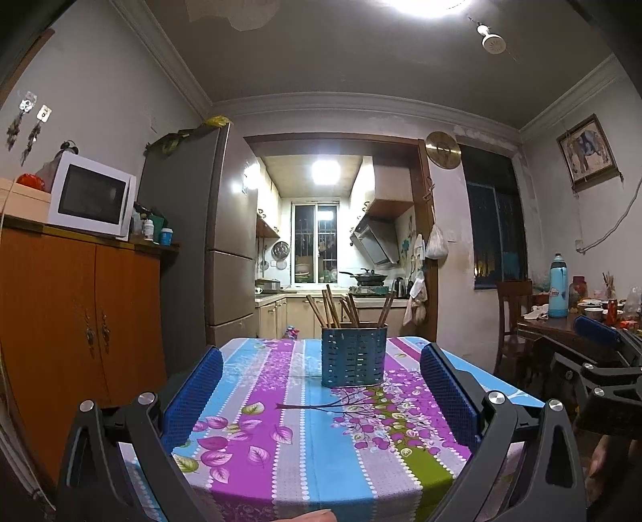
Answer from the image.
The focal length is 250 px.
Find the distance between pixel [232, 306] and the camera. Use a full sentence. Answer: Pixel [232, 306] lies at roughly 124.4 cm from the camera.
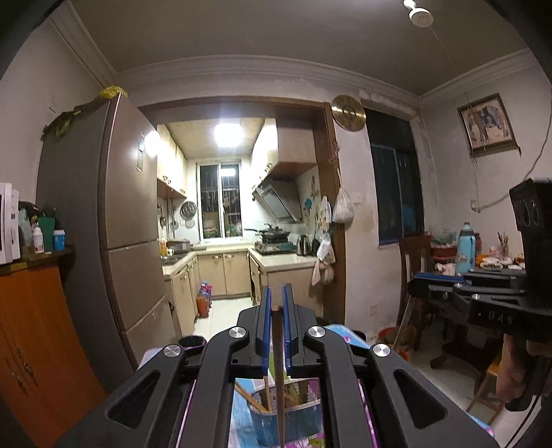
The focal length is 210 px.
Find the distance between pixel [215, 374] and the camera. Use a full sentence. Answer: Pixel [215, 374] lies at roughly 5.8 cm from the camera.
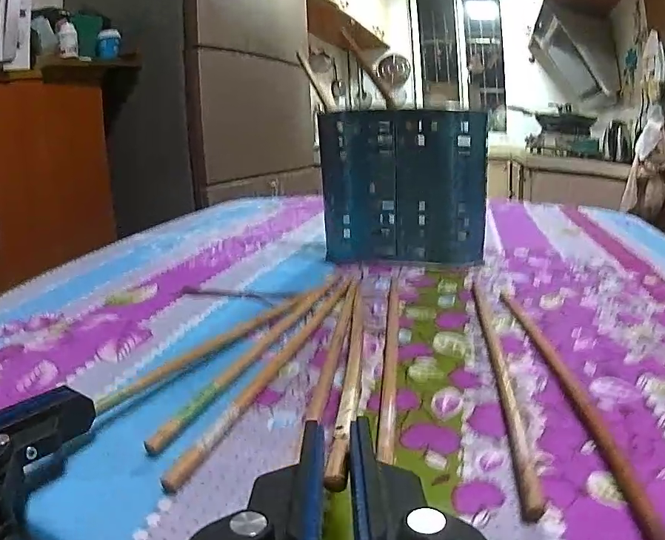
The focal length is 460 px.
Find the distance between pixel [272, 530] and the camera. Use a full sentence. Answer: Pixel [272, 530] lies at roughly 7.2 cm from the camera.
